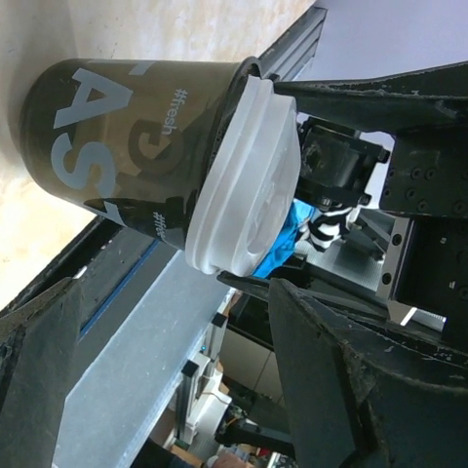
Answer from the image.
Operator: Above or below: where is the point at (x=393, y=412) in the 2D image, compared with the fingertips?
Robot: In the 2D image, the point at (x=393, y=412) is below the fingertips.
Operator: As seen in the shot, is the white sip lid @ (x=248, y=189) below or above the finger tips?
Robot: In the shot, the white sip lid @ (x=248, y=189) is above the finger tips.
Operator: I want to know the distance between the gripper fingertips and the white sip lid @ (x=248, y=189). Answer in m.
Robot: It's 0.043 m.
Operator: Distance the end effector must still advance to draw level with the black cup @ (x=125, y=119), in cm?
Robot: Close to 5.1 cm.
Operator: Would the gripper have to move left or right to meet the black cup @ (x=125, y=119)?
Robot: From what I can see, left.
